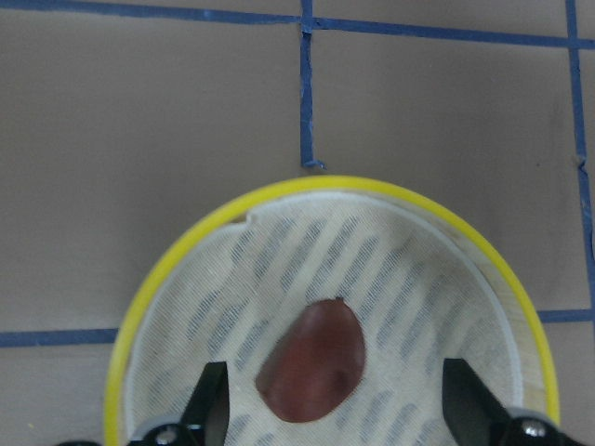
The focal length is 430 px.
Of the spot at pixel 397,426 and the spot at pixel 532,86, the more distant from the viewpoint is the spot at pixel 532,86.
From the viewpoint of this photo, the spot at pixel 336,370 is 26.8 cm away.
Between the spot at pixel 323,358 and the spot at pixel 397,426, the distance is 7.0 cm.
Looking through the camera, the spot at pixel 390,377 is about 28.3 cm away.
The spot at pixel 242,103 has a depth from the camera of 34.6 cm.
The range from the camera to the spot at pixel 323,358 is 26.8 cm.
